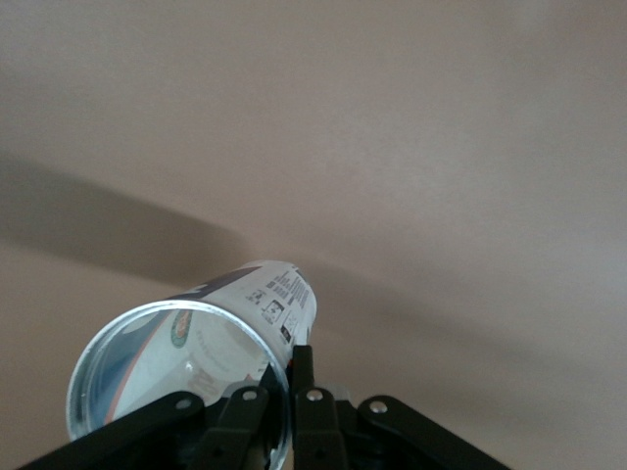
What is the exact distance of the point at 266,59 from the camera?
1.198ft

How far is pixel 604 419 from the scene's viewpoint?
646 mm

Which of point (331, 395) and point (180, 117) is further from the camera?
point (180, 117)

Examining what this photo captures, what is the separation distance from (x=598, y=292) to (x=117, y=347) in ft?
2.112

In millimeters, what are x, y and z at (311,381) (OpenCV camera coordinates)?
(-2, 49, 131)

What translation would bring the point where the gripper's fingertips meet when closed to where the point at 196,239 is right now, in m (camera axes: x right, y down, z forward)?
(-0.115, -0.062, 0.233)

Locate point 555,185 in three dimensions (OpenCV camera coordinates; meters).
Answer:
(0.309, -0.069, 0.487)

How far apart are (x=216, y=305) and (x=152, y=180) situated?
278 mm

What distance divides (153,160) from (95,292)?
0.491 ft

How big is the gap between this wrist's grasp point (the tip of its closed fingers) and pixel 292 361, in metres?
0.019

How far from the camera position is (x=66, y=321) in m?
0.389

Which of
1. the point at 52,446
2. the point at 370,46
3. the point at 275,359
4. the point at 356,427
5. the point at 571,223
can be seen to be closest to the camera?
the point at 356,427

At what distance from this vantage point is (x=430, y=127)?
0.424 meters

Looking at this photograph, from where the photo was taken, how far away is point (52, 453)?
9.1 centimetres

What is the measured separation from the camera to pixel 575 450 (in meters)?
0.652

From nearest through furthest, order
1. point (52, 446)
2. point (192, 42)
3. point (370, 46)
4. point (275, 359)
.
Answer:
point (275, 359)
point (192, 42)
point (370, 46)
point (52, 446)

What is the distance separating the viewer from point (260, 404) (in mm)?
112

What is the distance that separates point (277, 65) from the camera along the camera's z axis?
369 mm

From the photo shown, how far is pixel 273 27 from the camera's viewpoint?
1.178 ft

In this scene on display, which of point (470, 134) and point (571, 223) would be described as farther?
point (571, 223)

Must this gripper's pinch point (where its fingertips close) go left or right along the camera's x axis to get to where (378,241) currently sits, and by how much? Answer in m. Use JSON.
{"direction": "right", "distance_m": 0.083}

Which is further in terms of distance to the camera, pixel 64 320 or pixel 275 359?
pixel 64 320

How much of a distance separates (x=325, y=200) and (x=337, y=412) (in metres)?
0.318

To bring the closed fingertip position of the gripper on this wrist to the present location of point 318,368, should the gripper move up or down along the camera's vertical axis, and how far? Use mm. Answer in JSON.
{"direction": "down", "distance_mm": 101}

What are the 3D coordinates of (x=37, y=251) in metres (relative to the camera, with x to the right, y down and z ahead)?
(-0.270, 0.012, 0.364)

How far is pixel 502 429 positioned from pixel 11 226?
69.9 centimetres

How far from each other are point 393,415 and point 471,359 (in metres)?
0.487
